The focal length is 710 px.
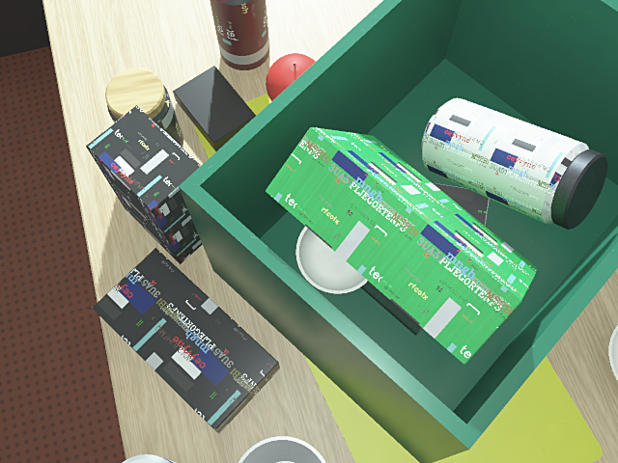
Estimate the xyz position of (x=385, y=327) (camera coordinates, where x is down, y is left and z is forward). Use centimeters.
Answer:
(10.2, -8.2, 75.2)

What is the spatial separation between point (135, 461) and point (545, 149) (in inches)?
17.02

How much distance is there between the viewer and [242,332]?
0.717 metres

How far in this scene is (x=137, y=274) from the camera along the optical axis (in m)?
0.739

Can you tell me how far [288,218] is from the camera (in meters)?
0.798

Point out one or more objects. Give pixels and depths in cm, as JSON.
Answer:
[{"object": "jar", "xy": [514, 162], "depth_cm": 60.6}]

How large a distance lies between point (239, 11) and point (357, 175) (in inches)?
13.05

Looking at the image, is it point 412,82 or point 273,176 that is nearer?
point 273,176

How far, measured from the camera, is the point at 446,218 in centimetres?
56.3

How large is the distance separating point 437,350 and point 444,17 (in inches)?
14.13

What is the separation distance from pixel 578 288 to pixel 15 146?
168.8cm

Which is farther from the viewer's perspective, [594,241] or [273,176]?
[594,241]

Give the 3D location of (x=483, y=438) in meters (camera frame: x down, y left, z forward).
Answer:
(0.209, -0.176, 0.713)

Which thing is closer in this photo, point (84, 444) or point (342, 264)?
point (342, 264)

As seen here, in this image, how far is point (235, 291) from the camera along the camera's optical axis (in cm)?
77.1

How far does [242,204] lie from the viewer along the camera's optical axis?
67.8 centimetres

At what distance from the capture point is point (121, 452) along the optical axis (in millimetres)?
1599

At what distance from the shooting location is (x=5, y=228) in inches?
70.80
